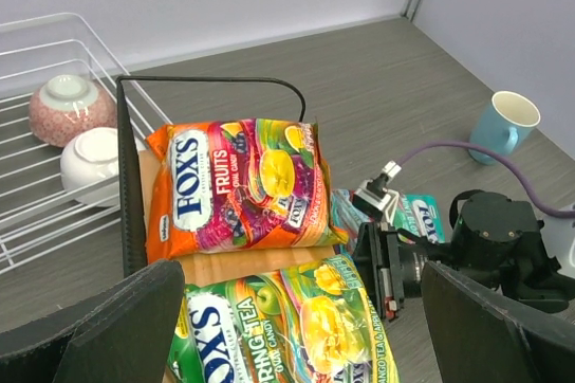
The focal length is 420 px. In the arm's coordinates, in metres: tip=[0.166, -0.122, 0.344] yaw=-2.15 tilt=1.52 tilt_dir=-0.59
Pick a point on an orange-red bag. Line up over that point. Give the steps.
Orange-red bag: at (240, 184)
Spot straight below the gripper: (266, 378)
Error right in the image ~ -0.030 m
Error up in the image ~ 0.146 m
Image right, in the arm's axes = (cos(yaw), sin(yaw)) = (cos(-2.15), sin(-2.15)) = (-0.547, -0.837)
Image up, in the arm's axes = (-sin(yaw), cos(yaw)) = (0.837, -0.547)
Move = error right * image right + error up * image up = -0.030 * (-0.547, -0.837) + 0.146 * (0.837, -0.547) = (0.139, -0.055) m
Target = tip + move = (0.166, -0.122) + (0.139, -0.055) = (0.305, -0.177) m
Length of the move = sqrt(0.139**2 + (-0.055)**2) = 0.149 m
Lined up before the move (within 0.02 m)? 0.149 >= 0.02, so no
